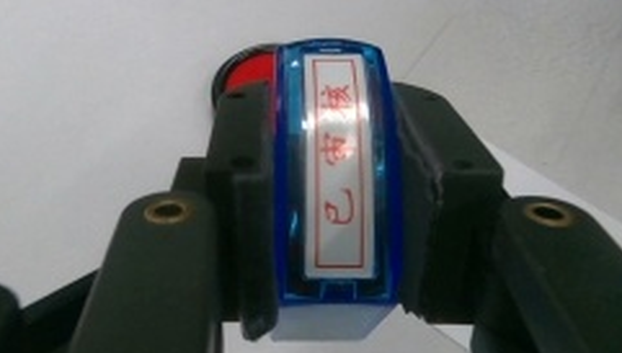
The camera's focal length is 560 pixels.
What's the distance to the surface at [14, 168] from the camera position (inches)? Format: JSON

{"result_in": 9.4}

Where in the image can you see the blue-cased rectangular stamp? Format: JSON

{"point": [334, 197]}

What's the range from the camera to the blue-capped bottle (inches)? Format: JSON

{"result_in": null}

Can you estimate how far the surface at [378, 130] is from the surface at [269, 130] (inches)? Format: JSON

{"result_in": 0.8}

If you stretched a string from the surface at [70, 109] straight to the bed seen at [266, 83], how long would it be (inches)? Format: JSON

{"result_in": null}

